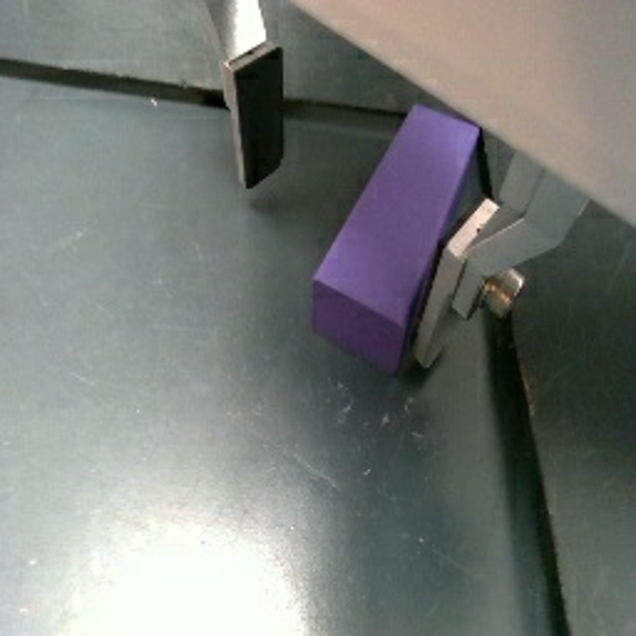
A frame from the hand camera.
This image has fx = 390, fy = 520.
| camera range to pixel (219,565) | 103 millimetres |
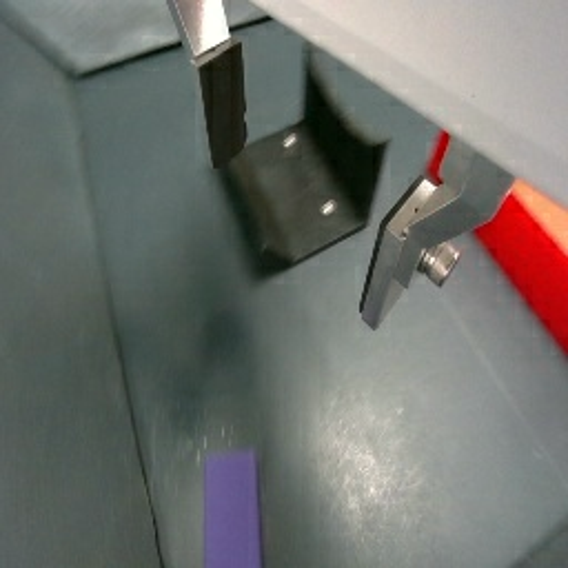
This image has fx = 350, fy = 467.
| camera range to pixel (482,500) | 223 millimetres |
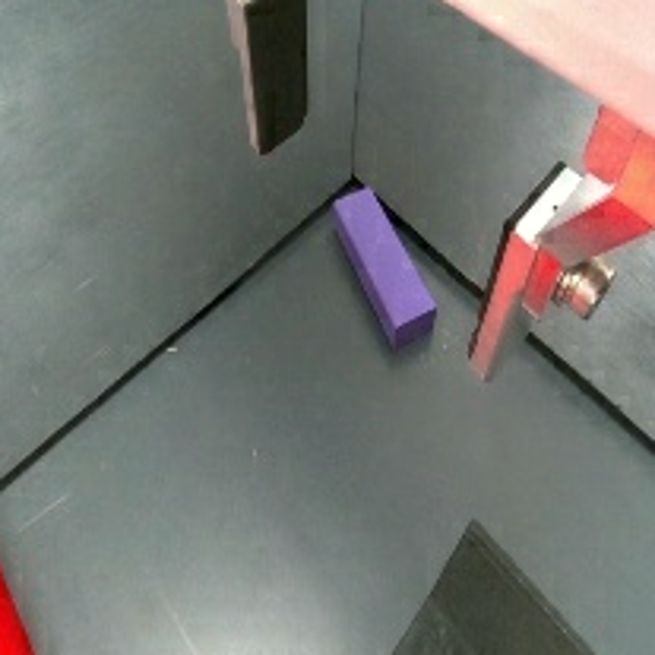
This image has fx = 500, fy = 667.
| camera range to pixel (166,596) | 270 millimetres |
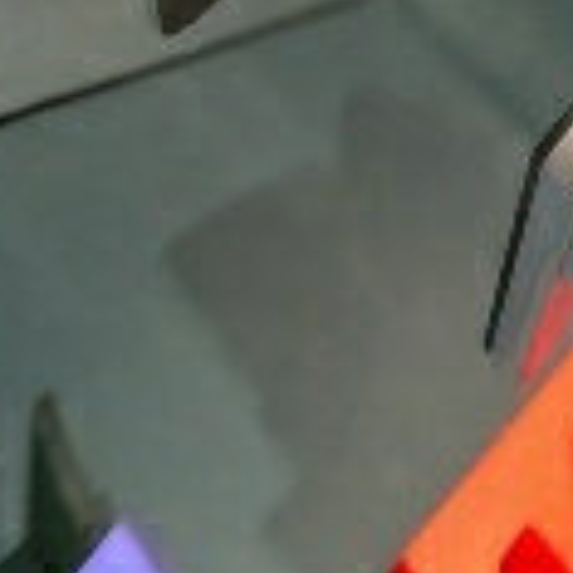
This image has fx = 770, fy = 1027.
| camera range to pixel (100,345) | 353 millimetres |
